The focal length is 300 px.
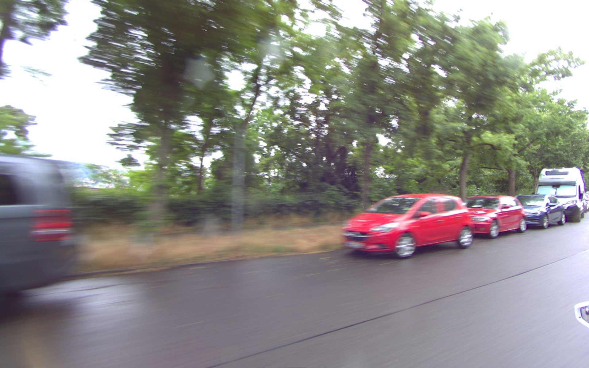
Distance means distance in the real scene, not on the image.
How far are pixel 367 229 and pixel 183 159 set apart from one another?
13989 millimetres

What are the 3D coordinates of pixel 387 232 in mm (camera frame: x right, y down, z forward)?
(2088, 1021, 6911)

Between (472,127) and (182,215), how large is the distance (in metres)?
13.0

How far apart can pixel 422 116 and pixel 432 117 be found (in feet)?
1.29

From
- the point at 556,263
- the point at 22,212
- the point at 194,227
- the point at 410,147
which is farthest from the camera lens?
the point at 410,147

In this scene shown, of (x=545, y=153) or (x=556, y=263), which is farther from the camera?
(x=545, y=153)

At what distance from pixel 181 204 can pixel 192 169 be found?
226 inches

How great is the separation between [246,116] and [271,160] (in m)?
5.42

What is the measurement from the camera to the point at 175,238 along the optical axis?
790 centimetres

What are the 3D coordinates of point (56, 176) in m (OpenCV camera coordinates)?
(-2.96, -0.12, 3.71)

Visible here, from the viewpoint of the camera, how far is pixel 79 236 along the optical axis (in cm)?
448

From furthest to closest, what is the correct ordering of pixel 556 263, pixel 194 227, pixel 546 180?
1. pixel 546 180
2. pixel 194 227
3. pixel 556 263

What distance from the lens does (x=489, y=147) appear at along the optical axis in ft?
55.5

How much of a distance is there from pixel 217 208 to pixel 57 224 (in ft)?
25.2

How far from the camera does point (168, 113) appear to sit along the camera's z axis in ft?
22.0

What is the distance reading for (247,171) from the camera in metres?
17.4

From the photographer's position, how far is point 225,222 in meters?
11.5

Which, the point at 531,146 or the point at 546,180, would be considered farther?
the point at 531,146

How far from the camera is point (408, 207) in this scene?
7381 mm

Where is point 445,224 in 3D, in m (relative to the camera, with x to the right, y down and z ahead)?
(3.89, 0.95, 7.91)

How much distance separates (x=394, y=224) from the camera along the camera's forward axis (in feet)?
23.0

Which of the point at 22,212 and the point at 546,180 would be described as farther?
the point at 546,180

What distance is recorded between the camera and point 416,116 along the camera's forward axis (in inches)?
462
